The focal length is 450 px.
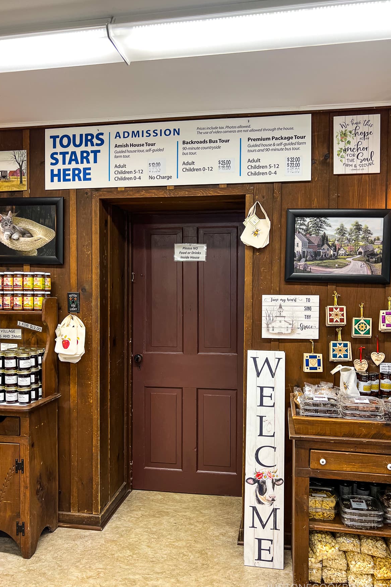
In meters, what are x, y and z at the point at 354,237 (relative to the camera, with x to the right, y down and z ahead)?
(0.93, -0.33, 2.60)

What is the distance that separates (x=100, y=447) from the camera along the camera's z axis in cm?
289

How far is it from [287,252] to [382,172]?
28.0 inches

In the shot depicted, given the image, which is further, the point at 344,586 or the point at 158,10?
the point at 344,586

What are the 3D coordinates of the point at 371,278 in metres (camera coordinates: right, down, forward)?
(1.02, -0.09, 2.58)

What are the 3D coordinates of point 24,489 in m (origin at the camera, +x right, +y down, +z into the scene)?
(-0.98, 1.11, 2.54)

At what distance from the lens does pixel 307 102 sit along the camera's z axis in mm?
2560

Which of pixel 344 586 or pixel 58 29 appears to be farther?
pixel 344 586

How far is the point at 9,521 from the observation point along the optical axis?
8.41ft

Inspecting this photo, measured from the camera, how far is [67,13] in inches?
70.6

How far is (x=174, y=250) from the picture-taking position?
3.32m

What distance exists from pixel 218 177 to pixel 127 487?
2364mm

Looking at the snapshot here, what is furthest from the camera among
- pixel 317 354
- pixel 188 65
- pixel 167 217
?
pixel 167 217

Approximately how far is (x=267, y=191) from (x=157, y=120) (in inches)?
32.4

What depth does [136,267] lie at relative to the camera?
3388mm

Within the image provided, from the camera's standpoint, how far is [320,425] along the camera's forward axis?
2.19 meters

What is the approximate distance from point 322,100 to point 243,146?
1.67ft

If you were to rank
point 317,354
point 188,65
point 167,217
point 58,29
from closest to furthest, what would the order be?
point 58,29, point 188,65, point 317,354, point 167,217

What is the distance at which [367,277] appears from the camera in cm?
258

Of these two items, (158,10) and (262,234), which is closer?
(158,10)

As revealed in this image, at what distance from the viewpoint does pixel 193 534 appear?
280 centimetres

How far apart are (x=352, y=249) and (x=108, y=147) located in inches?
64.3

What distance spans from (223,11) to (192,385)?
7.96 feet
